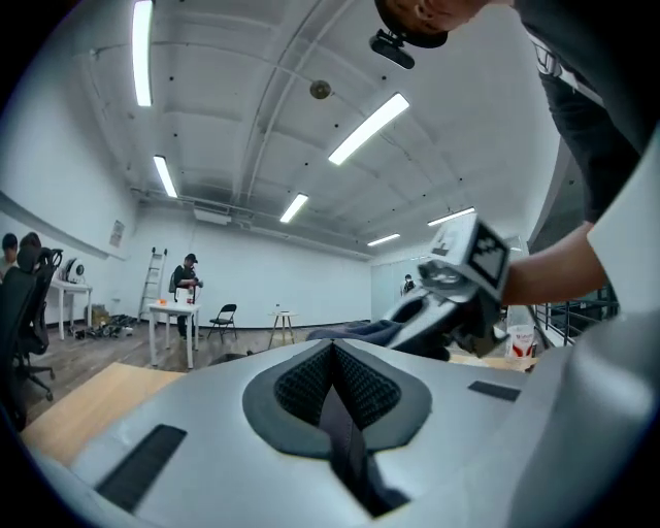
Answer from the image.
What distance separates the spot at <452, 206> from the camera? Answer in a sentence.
The spot at <452, 206> sits about 13.0 feet away.

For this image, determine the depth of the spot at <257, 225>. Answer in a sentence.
I'd estimate 13.1 feet.

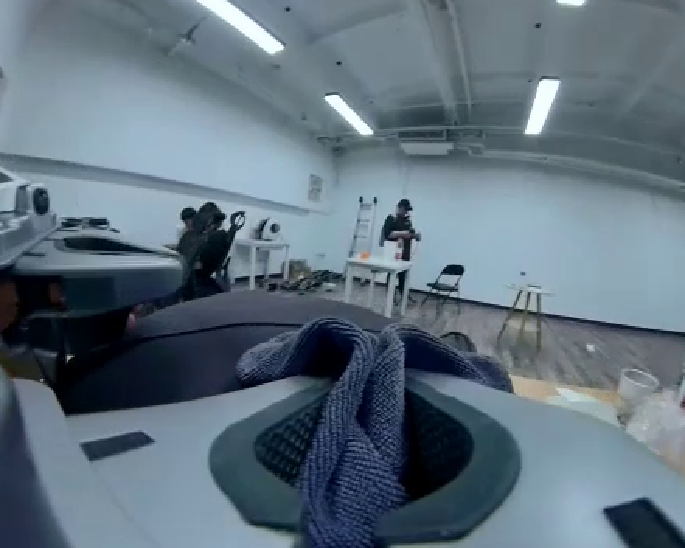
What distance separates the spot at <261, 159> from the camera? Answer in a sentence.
The spot at <261, 159> sits about 12.0 feet away.

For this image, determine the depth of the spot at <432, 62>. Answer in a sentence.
I'd estimate 7.3 feet.

